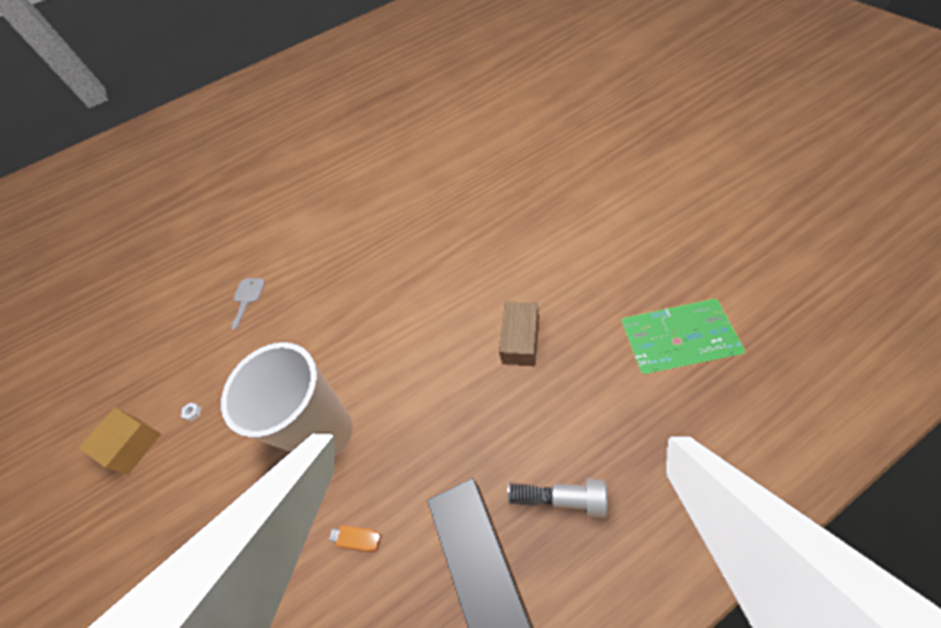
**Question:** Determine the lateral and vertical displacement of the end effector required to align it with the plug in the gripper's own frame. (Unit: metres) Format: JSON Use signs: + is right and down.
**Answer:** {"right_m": -0.094, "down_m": 0.163}

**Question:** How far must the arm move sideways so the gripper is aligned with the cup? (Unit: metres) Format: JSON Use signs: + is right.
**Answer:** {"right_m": -0.163}

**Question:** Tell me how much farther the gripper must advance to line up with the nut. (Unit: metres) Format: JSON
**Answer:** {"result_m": 0.275}

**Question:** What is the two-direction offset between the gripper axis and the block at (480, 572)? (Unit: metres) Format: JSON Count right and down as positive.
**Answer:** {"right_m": -0.005, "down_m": 0.154}

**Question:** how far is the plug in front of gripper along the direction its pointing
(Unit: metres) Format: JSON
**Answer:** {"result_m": 0.177}

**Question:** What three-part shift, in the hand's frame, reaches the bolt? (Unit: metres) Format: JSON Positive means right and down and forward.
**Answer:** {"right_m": 0.053, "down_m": 0.123, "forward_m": 0.167}

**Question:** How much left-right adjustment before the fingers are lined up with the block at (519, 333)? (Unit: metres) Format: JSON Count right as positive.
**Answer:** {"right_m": 0.029}

